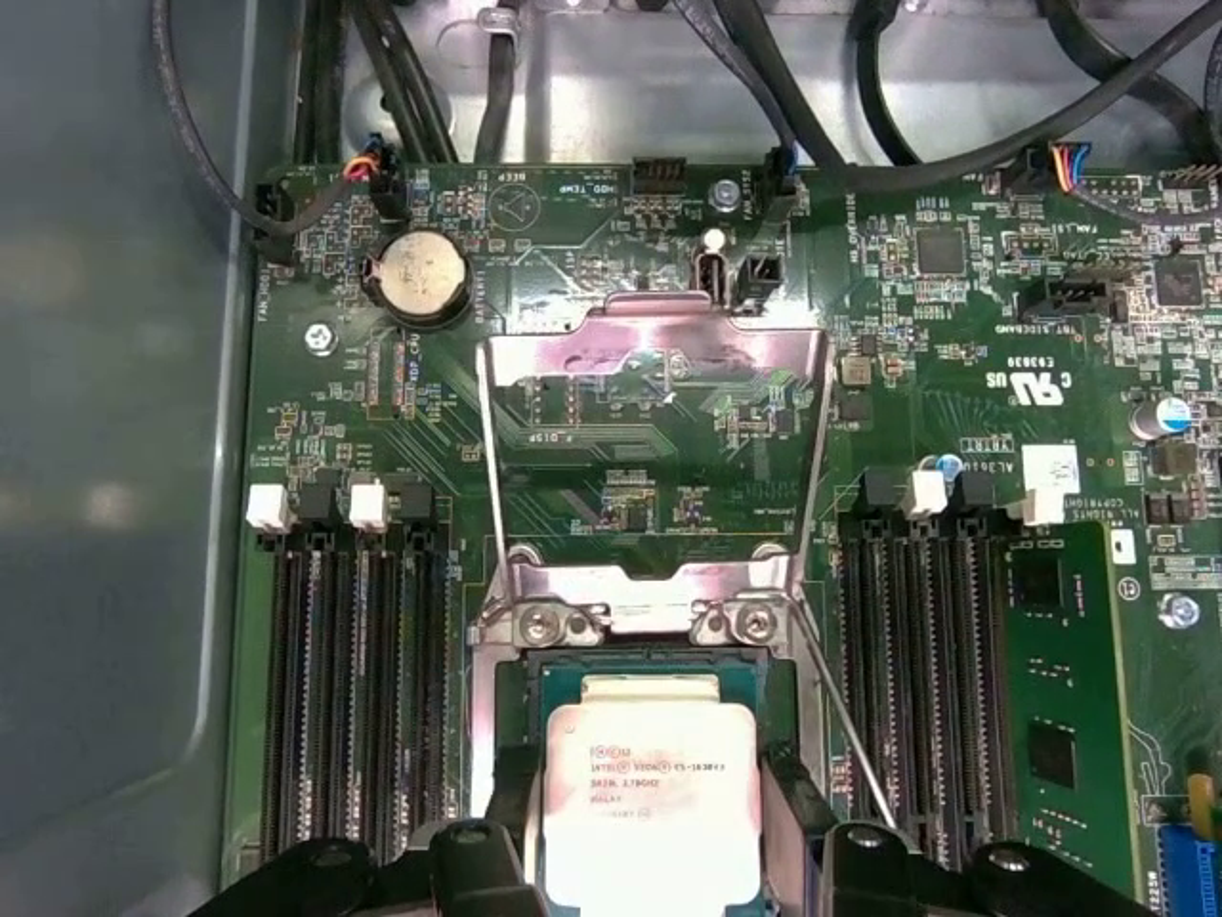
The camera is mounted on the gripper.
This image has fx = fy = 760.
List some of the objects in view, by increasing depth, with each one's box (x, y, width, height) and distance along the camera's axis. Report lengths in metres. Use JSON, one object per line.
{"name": "silver screw", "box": [989, 848, 40, 25], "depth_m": 0.103}
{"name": "silver screw", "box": [848, 825, 36, 23], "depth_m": 0.105}
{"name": "black cable", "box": [714, 0, 132, 174], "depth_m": 0.139}
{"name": "black cable", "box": [151, 0, 200, 237], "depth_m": 0.140}
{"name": "black memory slot", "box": [260, 550, 49, 312], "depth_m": 0.159}
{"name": "silver screw", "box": [519, 608, 42, 38], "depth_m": 0.160}
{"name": "green motherboard", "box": [223, 162, 999, 745], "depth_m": 0.160}
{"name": "silver screw", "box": [739, 604, 38, 38], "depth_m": 0.162}
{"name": "cylindrical capacitor", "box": [1130, 395, 61, 46], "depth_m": 0.168}
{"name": "silver screw", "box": [1159, 592, 42, 38], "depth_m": 0.169}
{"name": "cylindrical capacitor", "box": [361, 229, 109, 102], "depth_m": 0.171}
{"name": "silver screw", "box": [304, 323, 34, 34], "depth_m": 0.174}
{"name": "black cable", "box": [1039, 0, 177, 162], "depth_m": 0.176}
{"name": "silver screw", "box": [708, 180, 35, 34], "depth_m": 0.181}
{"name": "black cable", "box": [351, 0, 82, 162], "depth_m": 0.193}
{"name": "black cable", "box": [355, 0, 103, 162], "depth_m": 0.194}
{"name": "black cable", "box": [292, 0, 31, 164], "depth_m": 0.199}
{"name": "black cable", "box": [474, 0, 45, 164], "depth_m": 0.200}

